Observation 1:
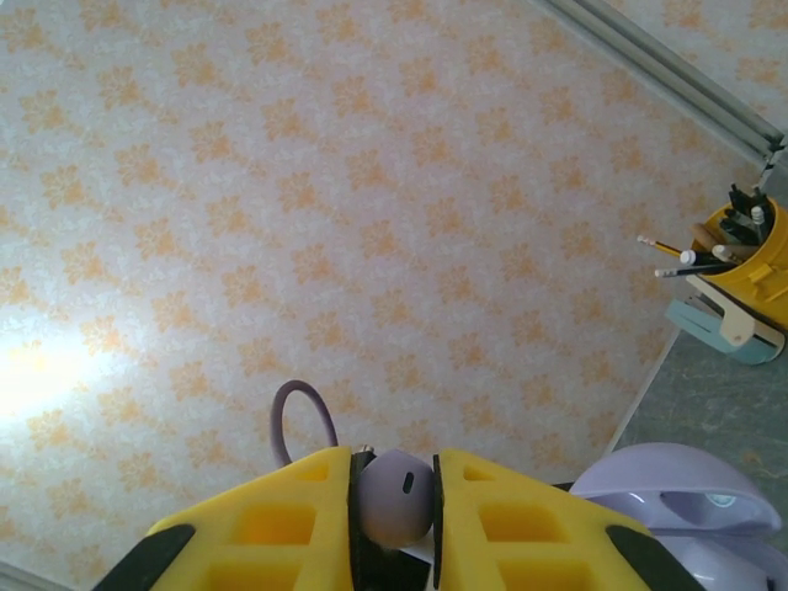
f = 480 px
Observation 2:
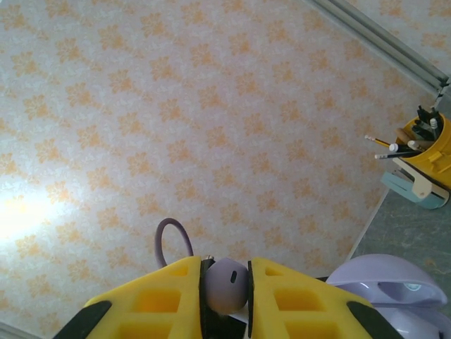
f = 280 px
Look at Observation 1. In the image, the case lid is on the right.
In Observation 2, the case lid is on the right.
